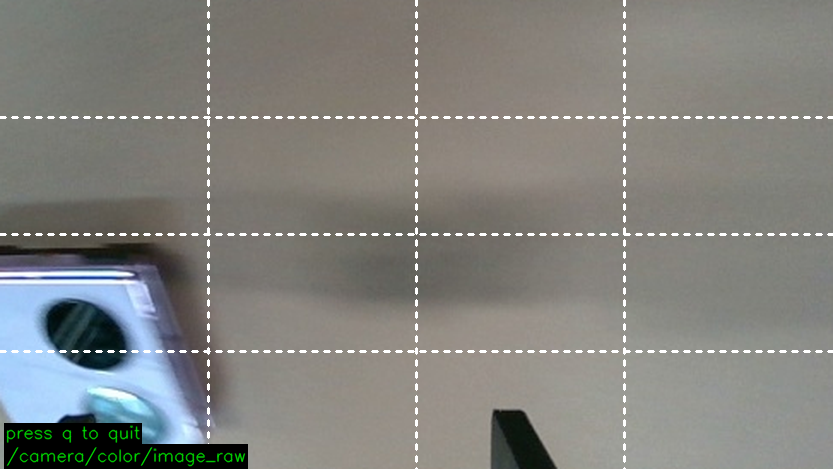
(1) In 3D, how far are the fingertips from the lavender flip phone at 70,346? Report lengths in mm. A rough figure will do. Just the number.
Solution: 101
